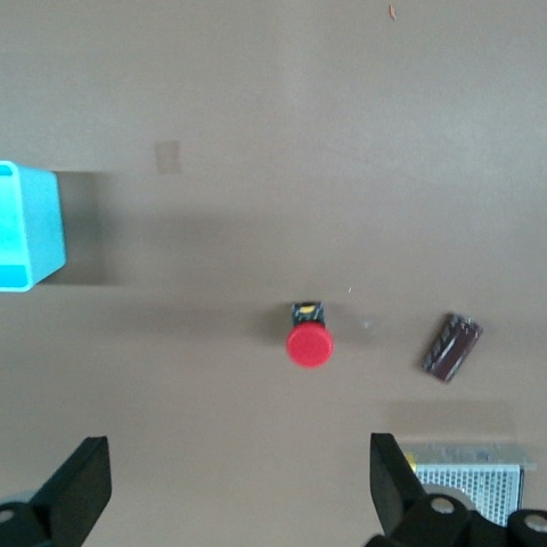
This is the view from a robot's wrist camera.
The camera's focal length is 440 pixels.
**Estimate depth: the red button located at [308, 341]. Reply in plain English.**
The estimated depth of the red button located at [308, 341] from the camera is 35.9 centimetres.

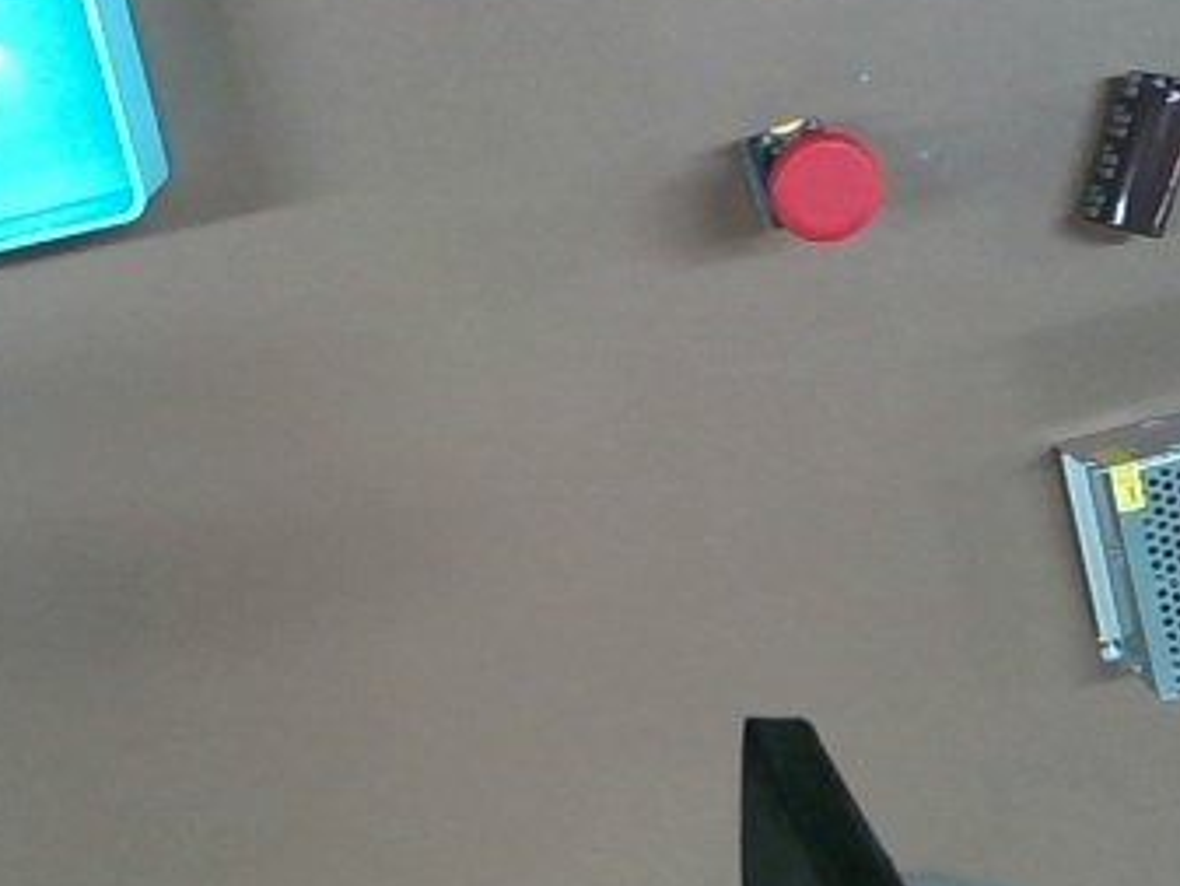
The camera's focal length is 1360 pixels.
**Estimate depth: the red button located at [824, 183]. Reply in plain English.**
The estimated depth of the red button located at [824, 183] from the camera is 46.7 centimetres.

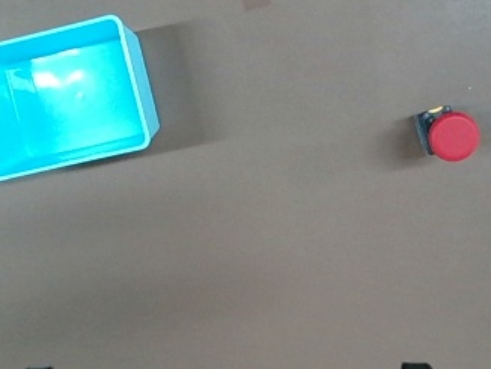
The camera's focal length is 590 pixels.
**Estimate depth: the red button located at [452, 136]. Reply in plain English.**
The estimated depth of the red button located at [452, 136] from the camera is 45.0 centimetres.

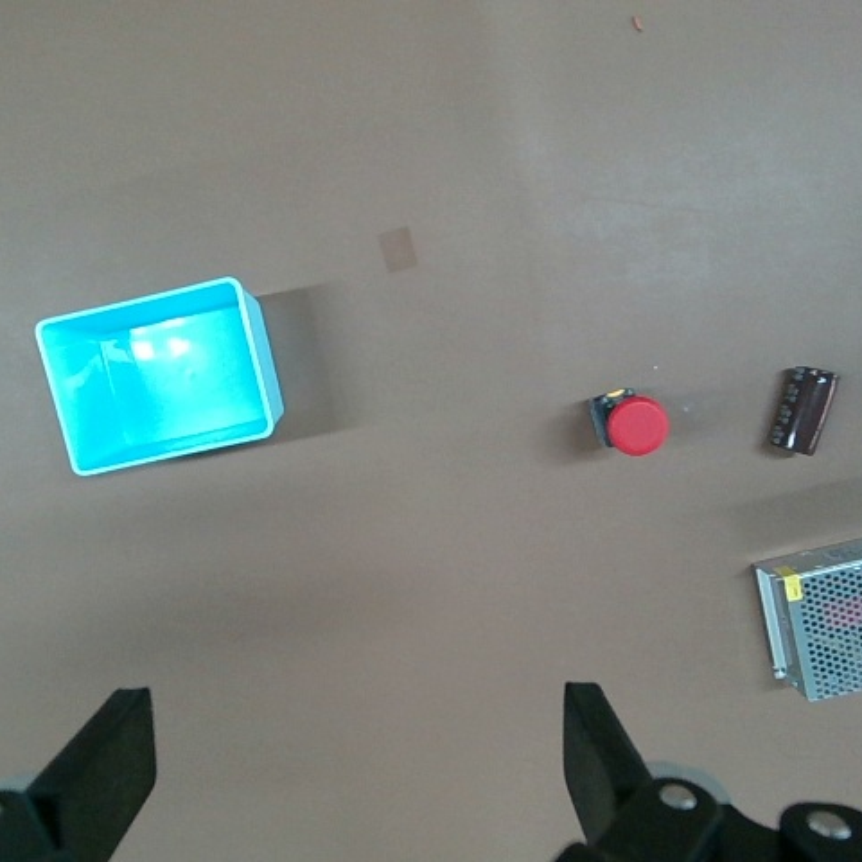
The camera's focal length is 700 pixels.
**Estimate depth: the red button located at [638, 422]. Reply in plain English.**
The estimated depth of the red button located at [638, 422] from the camera is 44.7 centimetres.

